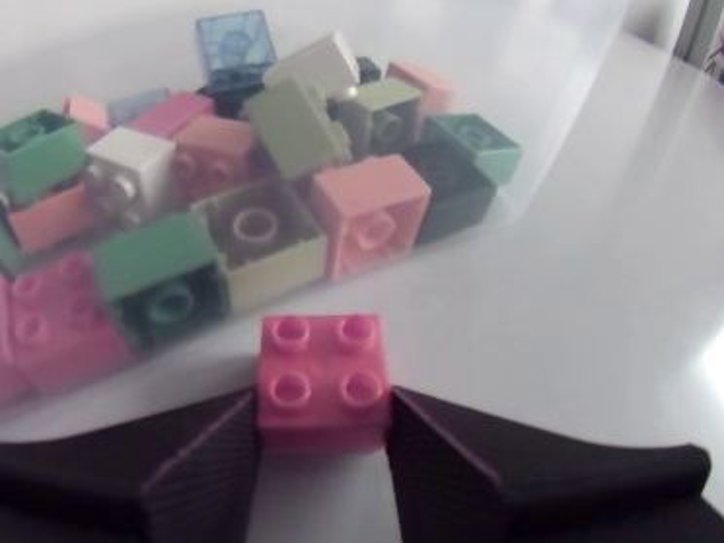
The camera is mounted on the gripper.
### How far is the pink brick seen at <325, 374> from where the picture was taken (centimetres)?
~10 centimetres

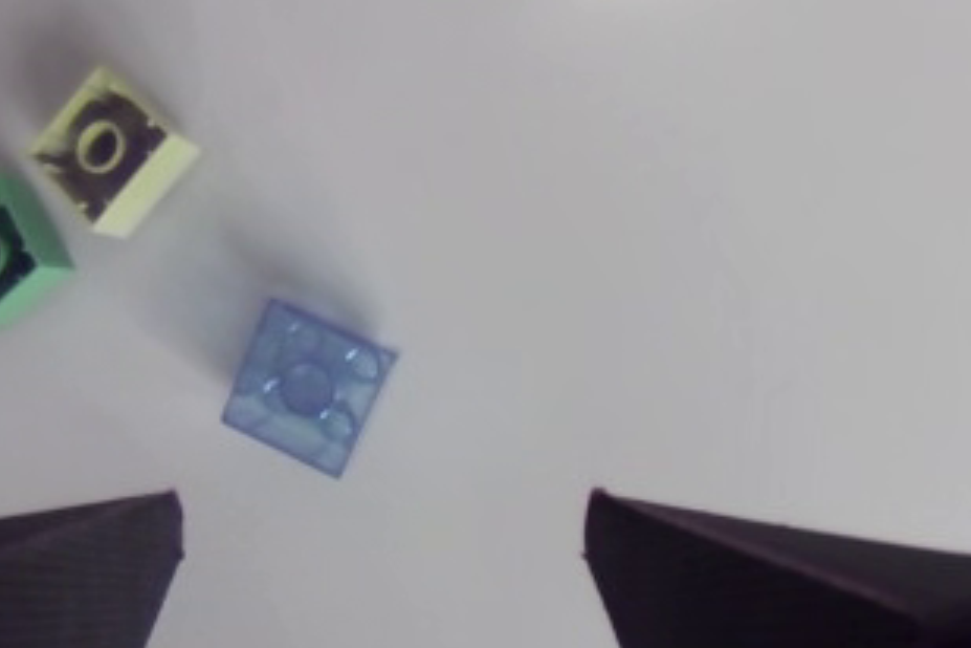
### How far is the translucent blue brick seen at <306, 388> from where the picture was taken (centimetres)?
~16 centimetres

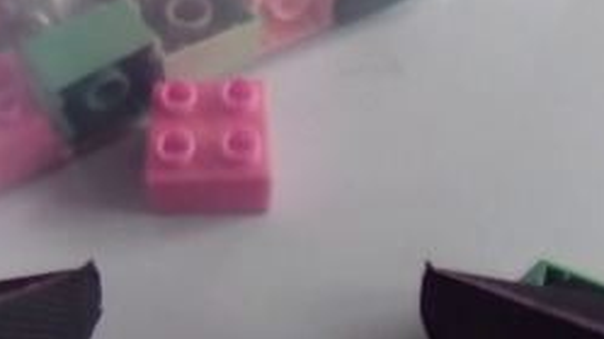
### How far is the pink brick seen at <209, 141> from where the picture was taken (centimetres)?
~14 centimetres

